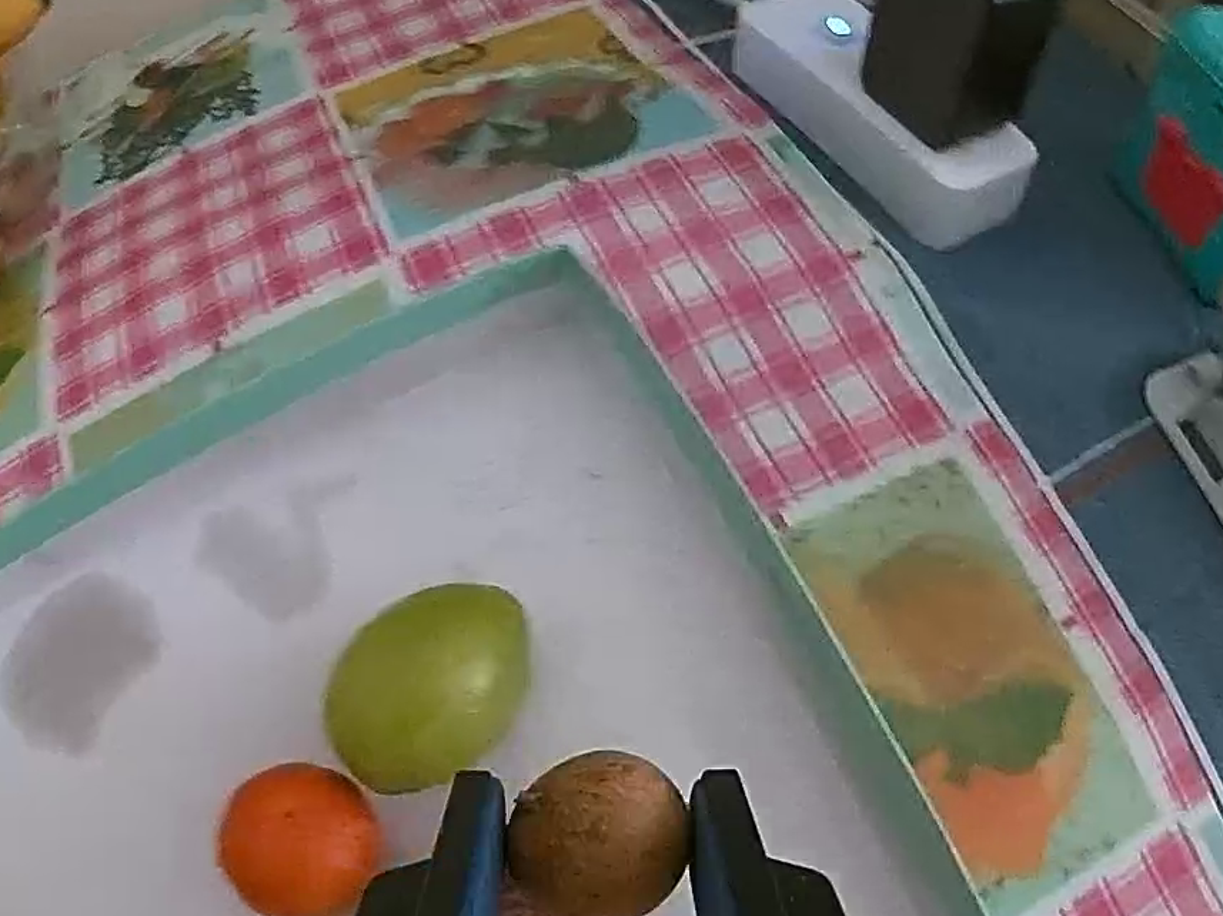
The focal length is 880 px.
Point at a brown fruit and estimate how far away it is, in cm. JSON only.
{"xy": [594, 843], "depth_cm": 11.4}
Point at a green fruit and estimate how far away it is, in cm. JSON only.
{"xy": [428, 684], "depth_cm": 17.5}
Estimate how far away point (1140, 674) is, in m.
0.199
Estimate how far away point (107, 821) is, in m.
0.203
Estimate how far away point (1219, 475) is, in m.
0.215
